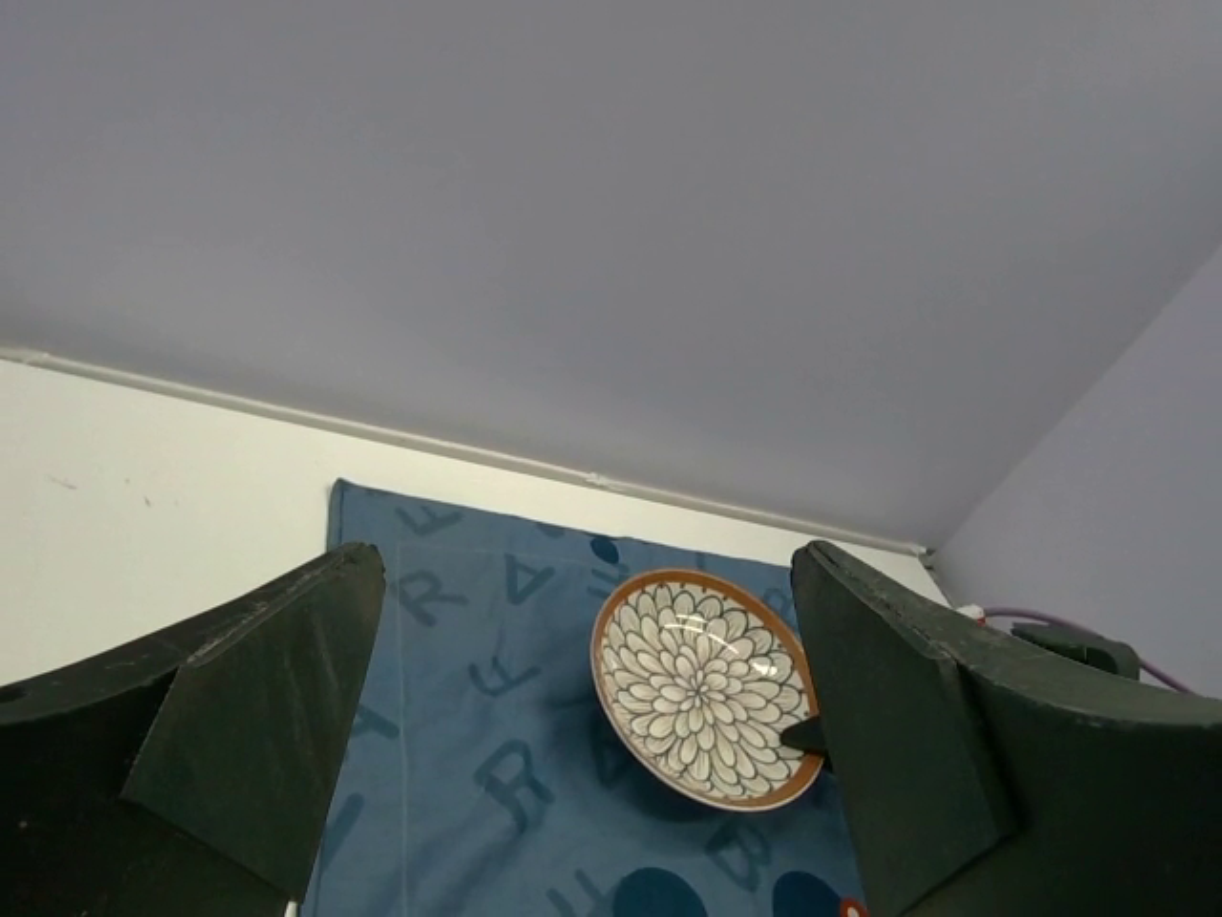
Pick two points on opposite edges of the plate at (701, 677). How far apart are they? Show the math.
Actual size ≈ 19.5 cm
Opposite edges: (681, 570), (728, 808)
Size in pixels = √((728 − 681)² + (808 − 570)²) = 243 px
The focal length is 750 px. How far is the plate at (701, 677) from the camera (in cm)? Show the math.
Depth = focal length × actual size ÷ size in pixels = 750 × 19.5 ÷ 243 = 60.2 cm
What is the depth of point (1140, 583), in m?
0.83
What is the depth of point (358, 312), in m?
0.68
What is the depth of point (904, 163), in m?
0.69
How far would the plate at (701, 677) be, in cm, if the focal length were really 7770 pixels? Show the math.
Depth = focal length × actual size ÷ size in pixels = 7770 × 19.5 ÷ 243 = 623.5 cm
